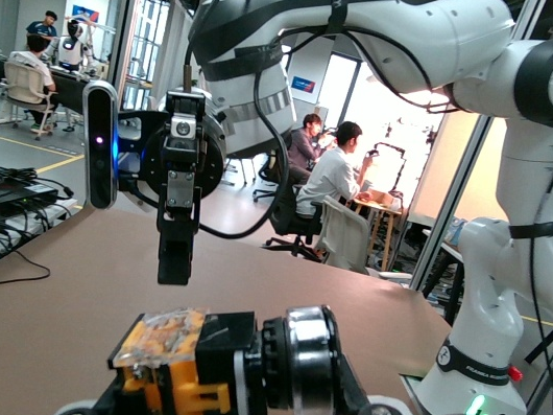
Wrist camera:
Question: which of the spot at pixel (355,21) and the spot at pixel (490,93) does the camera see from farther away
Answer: The spot at pixel (490,93).

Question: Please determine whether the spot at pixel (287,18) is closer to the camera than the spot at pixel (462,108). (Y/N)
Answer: Y.

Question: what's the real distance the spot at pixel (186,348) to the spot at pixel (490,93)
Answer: Around 21.4 inches.

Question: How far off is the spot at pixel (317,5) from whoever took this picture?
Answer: Around 17.2 inches.

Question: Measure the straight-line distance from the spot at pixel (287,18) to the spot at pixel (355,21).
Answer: Around 3.2 inches.

